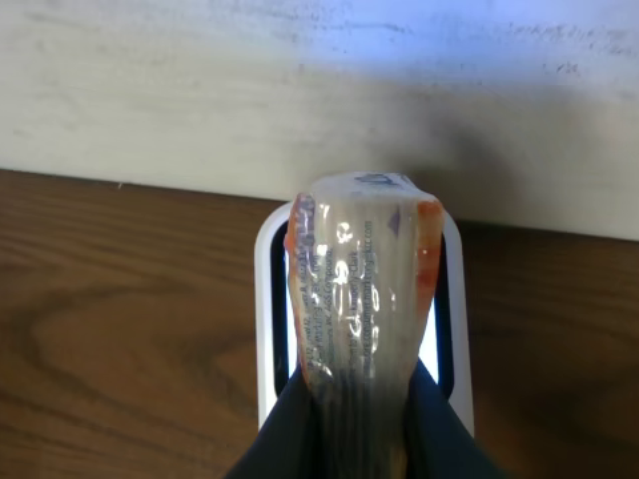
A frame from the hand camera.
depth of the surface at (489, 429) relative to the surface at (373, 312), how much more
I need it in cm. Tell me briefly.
With the surface at (373, 312) set to zero depth, the surface at (489, 429) sits at 15.4 cm.
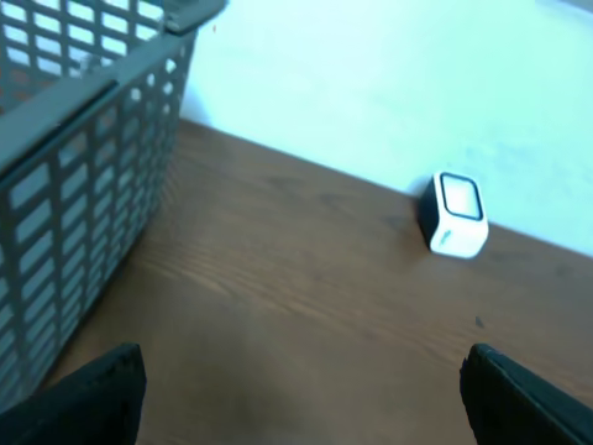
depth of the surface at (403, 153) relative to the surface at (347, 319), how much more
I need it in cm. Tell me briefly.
With the surface at (347, 319) set to zero depth, the surface at (403, 153) sits at 22.6 cm.
